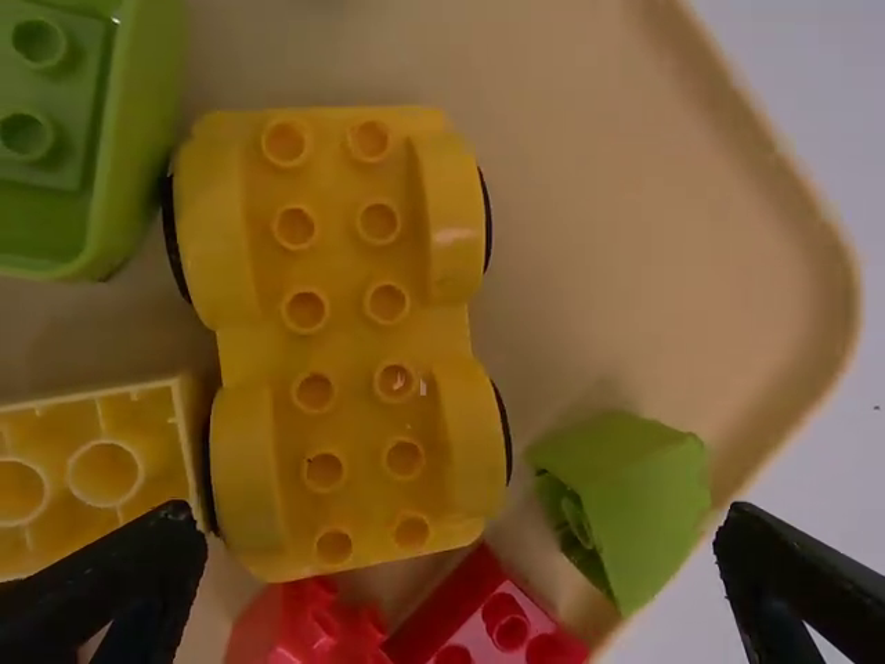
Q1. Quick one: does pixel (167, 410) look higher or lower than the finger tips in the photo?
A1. Higher

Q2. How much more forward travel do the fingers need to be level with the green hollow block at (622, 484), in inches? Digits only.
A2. 0.8

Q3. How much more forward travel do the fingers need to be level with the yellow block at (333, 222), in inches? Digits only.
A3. 1.5

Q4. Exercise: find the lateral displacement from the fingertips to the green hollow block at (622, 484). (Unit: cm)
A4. 3.6 to the right

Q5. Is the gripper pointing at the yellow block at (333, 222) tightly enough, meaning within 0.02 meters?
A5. No

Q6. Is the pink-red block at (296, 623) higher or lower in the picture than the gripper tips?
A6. Lower

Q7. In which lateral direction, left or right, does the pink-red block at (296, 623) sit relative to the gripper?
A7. left

